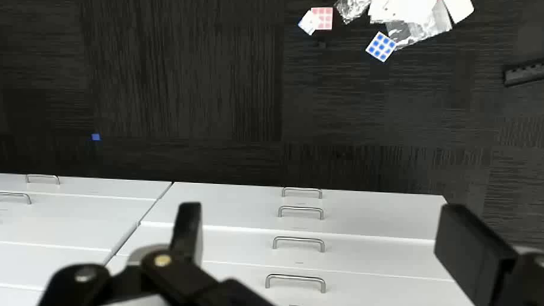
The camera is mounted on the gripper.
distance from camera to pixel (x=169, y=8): 1.3m
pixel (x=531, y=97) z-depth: 1.3m
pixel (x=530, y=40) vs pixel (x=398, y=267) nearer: pixel (x=398, y=267)
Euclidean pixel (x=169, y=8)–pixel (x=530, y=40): 1.0m
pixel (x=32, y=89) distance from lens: 1.4m
